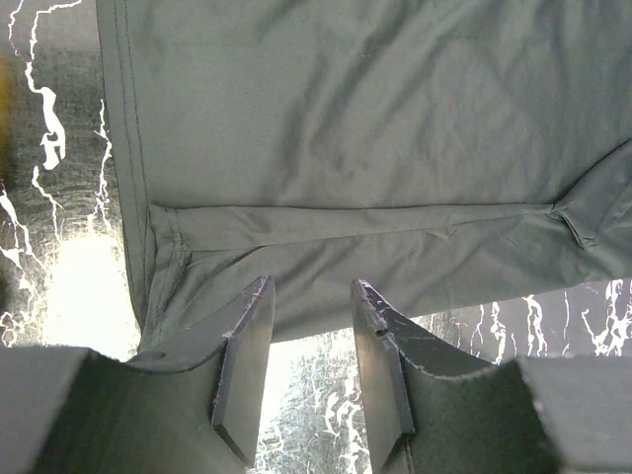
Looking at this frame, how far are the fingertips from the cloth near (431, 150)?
It measures 9.8 inches.
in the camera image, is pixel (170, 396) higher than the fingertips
No.
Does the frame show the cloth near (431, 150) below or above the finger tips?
In the frame, the cloth near (431, 150) is above the finger tips.
